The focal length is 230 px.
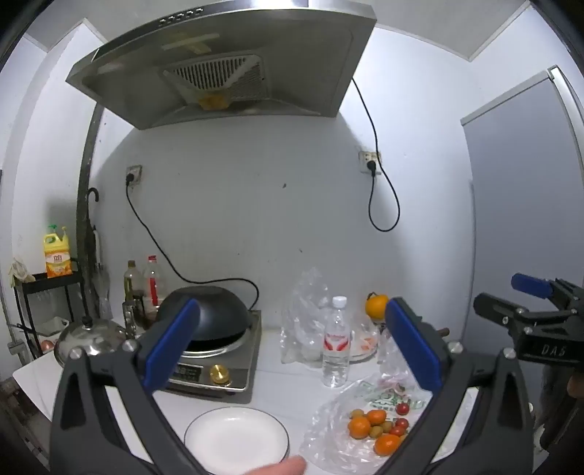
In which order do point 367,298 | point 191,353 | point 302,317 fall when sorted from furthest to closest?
point 367,298 > point 302,317 > point 191,353

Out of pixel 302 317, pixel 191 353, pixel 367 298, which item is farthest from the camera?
pixel 367 298

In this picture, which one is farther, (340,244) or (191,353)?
(340,244)

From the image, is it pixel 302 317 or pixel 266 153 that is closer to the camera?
pixel 302 317

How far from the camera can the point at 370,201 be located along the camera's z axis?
2.577 ft

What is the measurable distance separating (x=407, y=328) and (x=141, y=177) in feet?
3.398

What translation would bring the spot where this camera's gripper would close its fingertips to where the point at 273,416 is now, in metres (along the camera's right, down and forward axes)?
(-0.032, 0.327, 0.213)

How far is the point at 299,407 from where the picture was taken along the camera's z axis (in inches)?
14.63

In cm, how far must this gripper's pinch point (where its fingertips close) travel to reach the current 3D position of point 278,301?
70.4

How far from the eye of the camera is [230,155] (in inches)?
31.30

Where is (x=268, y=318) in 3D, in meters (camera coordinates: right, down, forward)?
(-0.081, 0.308, 0.803)

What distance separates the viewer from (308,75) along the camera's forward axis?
0.556 m

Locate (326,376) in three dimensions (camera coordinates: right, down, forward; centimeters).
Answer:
(8.6, 32.7, 44.7)

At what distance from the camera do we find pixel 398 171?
2.625 feet

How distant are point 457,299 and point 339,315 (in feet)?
2.537

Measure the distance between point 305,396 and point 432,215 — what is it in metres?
0.821

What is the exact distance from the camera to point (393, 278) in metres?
0.804

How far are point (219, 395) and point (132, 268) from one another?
0.612m

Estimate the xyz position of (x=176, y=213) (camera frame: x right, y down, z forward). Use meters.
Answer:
(-0.444, -0.091, 0.795)

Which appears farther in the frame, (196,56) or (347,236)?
(347,236)

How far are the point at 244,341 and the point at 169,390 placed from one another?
0.241 m

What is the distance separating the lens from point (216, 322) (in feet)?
1.752

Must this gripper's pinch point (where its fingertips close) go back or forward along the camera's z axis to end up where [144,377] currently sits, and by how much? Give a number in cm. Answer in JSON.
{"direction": "back", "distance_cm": 7.6}

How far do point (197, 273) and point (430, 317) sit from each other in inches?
39.58

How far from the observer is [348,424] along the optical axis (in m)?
0.307

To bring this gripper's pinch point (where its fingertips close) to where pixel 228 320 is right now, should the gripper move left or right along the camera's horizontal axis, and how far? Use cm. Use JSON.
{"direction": "left", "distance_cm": 16.5}

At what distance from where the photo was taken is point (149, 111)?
67.3cm
